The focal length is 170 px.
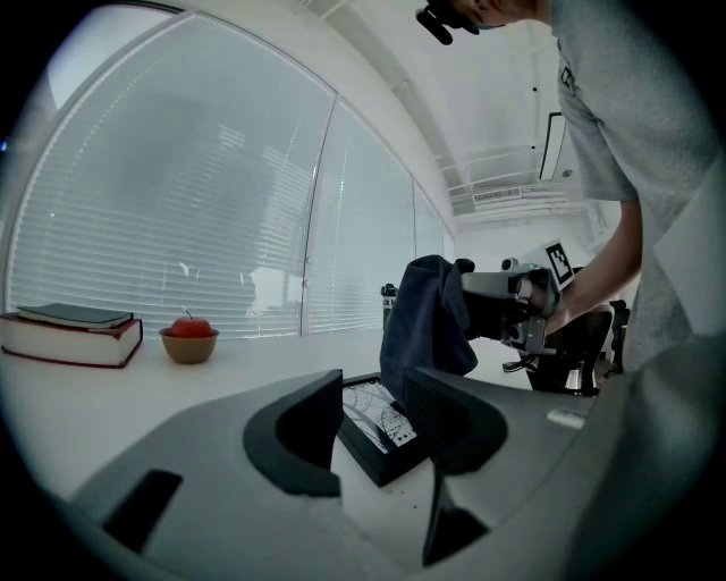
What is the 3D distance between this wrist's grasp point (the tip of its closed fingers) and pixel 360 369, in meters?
0.235

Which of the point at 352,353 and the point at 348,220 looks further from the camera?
the point at 348,220

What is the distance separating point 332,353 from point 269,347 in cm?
17.4

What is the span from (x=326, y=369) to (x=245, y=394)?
264mm

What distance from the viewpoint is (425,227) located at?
180.4cm

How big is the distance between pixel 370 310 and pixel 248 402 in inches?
37.82

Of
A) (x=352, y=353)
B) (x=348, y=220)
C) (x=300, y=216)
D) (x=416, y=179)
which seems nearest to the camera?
(x=352, y=353)

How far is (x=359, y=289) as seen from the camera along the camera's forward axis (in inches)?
37.20

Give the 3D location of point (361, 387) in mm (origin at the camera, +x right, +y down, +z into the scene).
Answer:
(-8, 140, 224)

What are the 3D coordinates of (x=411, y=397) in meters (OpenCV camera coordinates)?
(0.030, 0.073, 0.101)

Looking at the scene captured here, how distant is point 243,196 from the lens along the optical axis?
0.489 m

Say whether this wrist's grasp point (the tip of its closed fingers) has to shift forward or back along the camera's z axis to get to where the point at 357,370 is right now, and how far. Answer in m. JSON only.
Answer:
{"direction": "forward", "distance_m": 0.202}

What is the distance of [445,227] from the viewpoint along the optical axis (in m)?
2.503

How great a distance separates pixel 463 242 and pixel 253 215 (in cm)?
370.3

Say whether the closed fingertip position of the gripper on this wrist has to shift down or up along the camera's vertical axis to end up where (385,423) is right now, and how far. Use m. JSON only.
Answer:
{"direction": "down", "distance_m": 0.079}

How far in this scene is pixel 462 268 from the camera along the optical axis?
194 mm

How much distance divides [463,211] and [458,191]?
0.433 meters

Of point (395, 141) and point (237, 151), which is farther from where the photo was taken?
point (395, 141)

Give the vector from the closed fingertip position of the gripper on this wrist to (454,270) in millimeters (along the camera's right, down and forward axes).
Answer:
(96, -76, 80)

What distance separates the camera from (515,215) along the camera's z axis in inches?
97.73

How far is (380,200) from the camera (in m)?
1.137

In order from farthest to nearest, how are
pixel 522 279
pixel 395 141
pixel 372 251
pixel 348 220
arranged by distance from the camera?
pixel 395 141
pixel 372 251
pixel 348 220
pixel 522 279

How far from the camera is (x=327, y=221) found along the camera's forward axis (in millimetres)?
783

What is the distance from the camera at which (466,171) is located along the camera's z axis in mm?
2475

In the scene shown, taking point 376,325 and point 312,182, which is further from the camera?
point 376,325

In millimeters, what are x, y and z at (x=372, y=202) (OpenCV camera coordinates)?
(40, -580, 1063)

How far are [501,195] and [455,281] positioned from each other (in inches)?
152.45
